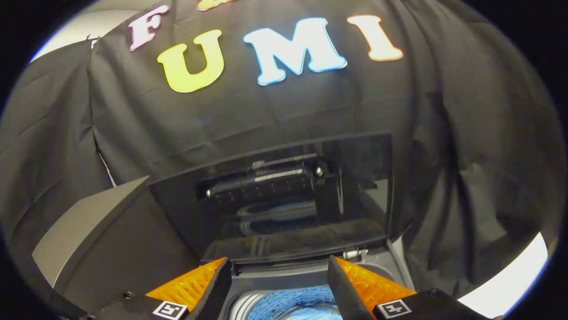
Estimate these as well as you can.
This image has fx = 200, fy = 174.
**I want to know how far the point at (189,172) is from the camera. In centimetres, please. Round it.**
Close to 26 centimetres.

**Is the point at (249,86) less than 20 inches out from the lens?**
No

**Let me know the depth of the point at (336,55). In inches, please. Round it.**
25 inches.

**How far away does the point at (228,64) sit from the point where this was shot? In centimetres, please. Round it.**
That's 70 centimetres.

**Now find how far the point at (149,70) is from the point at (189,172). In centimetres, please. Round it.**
It comes to 83 centimetres.

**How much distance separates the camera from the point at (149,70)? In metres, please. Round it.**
0.68 metres, roughly.

